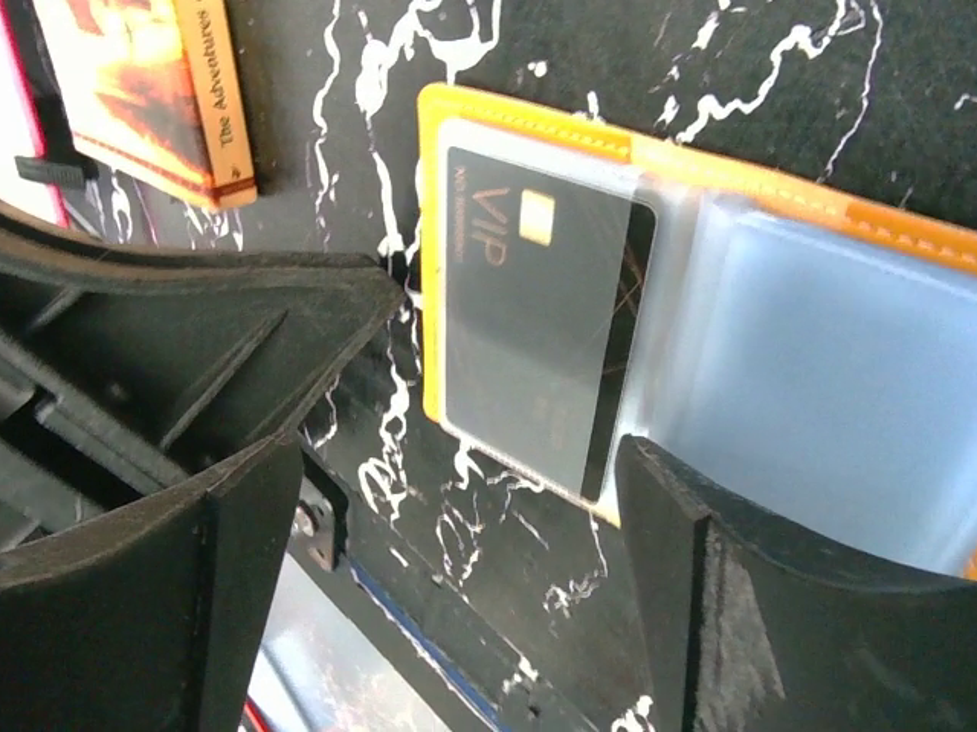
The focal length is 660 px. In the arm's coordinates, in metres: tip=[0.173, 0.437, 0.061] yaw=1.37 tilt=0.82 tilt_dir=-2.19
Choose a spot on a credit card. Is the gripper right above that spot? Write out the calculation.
Credit card: pixel (542, 330)
Going straight down, the gripper lands at: (545, 391)
Error right in the picture ≈ -0.001 m
Error up in the picture ≈ 0.017 m
Picture right, in the arm's axes = (cos(yaw), sin(yaw)) = (cos(1.37), sin(1.37)) = (0.199, 0.980)
Picture up, in the arm's axes = (-sin(yaw), cos(yaw)) = (-0.980, 0.199)
Move = error right × picture right + error up × picture up = -0.001 × (0.199, 0.980) + 0.017 × (-0.980, 0.199) = (-0.017, 0.002) m
Target = tip + move = (0.173, 0.437) + (-0.017, 0.002) = (0.156, 0.439) m
Distance to move = √((-0.017)² + 0.002²) = 0.017 m
Lined up (within 0.02 m)? 0.017 < 0.02, so yes
